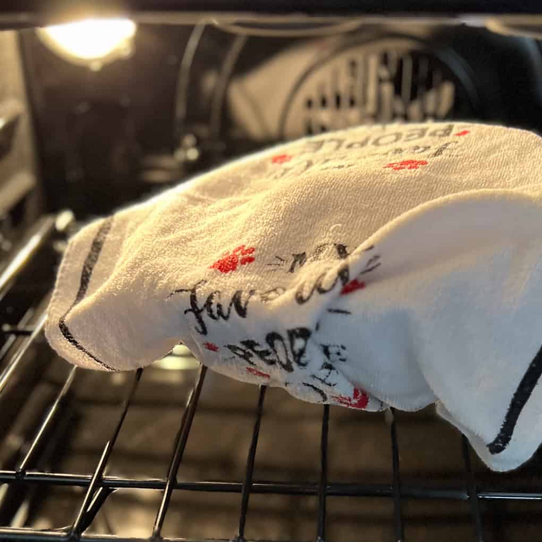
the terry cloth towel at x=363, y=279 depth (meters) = 0.55
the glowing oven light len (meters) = 0.07
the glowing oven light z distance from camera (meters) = 0.82
